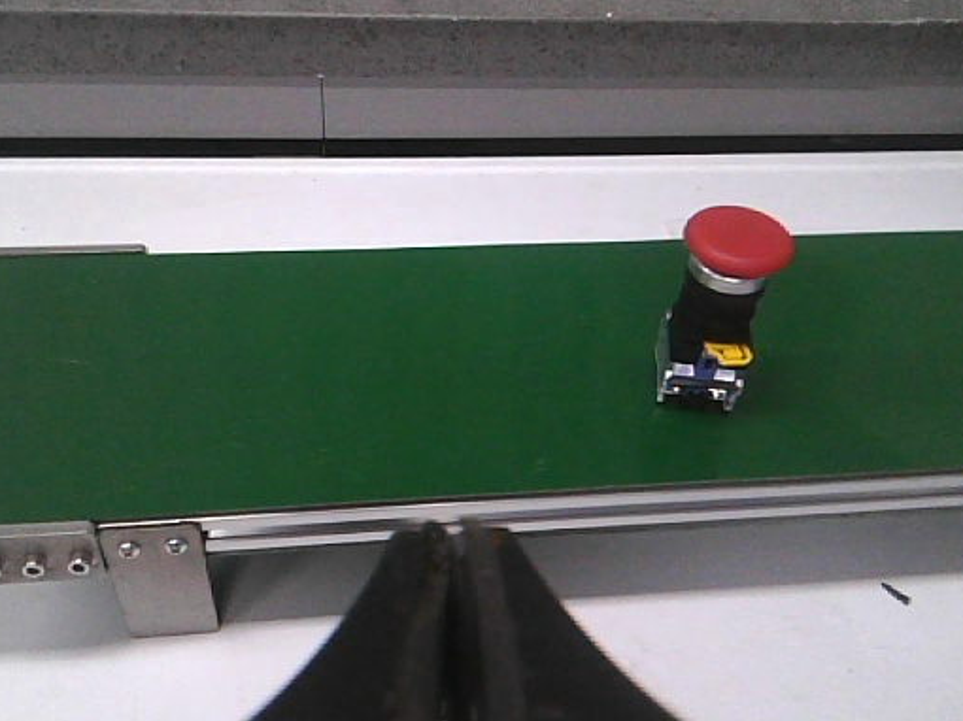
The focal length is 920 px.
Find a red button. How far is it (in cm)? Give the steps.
Position in the image: (739, 240)
Endpoints: (686, 242), (794, 242)
Size in the image = 794 - 686 = 108 px
Physical size ~ 3.8 cm
Depth = focal length * physical size / size in the image = 920 * 3.8 / 108 = 32.4 cm
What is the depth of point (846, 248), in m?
0.451
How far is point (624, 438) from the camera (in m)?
0.353
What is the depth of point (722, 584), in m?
0.391
